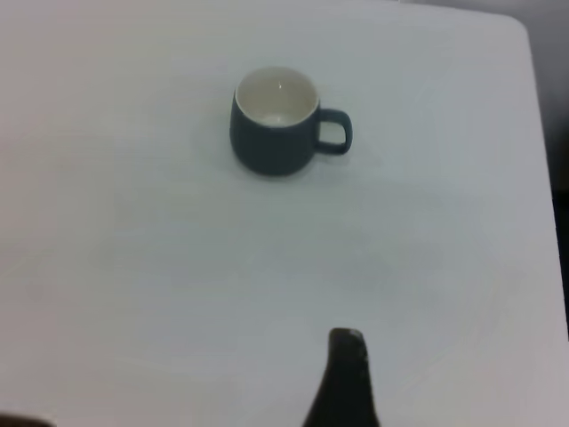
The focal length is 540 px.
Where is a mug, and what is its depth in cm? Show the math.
Position in the image: (277, 115)
Edge pixels: (230, 120), (350, 120)
Size in pixels = 350 - 230 = 120 px
Actual size ~ 12.4 cm
Depth = focal length * actual size / size in pixels = 540 * 12.4 / 120 = 55.8 cm
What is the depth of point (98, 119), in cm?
59.3
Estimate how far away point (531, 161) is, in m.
0.60
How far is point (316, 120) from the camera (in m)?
0.52
